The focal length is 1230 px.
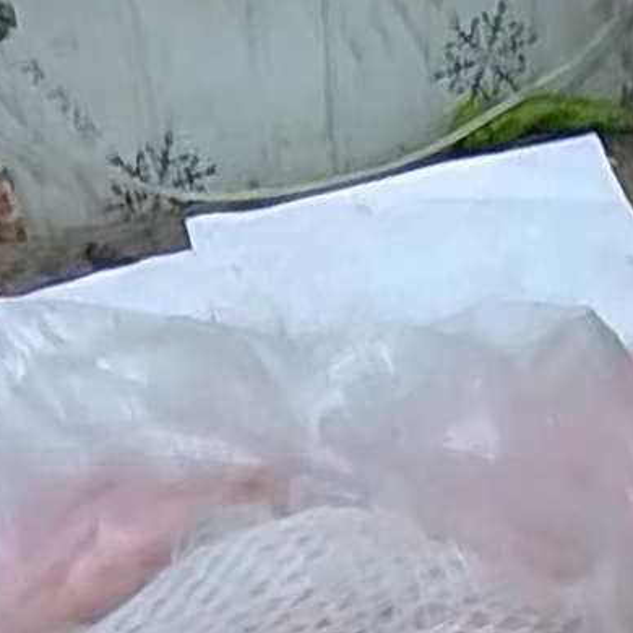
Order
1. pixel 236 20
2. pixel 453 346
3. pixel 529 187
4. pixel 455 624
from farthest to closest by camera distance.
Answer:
pixel 529 187, pixel 236 20, pixel 453 346, pixel 455 624

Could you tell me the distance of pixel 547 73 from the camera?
0.977 meters

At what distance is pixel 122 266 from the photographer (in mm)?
893

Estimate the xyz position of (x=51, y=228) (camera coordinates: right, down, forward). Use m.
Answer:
(-0.193, -0.064, 0.937)

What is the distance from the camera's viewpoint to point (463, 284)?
0.916 m

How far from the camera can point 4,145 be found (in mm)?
874

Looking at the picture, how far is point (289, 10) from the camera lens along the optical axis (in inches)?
34.37

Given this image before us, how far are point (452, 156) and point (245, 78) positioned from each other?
17.9 cm

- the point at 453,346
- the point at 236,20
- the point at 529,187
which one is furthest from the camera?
the point at 529,187

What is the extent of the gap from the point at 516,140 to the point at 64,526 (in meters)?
0.497

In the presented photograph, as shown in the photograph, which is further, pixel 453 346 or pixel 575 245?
pixel 575 245

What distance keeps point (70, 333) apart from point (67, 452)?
6.0 cm

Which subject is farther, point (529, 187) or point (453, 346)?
point (529, 187)

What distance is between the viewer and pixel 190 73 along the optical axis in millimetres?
882

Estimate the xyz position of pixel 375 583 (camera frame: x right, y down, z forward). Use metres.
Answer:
(0.026, 0.120, 0.547)

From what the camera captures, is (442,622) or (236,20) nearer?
(442,622)

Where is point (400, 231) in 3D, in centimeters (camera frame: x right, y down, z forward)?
(6.4, -6.4, 93.6)

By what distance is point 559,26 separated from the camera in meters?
0.960

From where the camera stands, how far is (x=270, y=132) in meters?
0.934

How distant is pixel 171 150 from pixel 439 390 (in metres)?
0.333

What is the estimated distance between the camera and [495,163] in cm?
97.7

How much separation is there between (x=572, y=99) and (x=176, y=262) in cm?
34.7

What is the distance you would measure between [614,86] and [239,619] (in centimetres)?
64.6
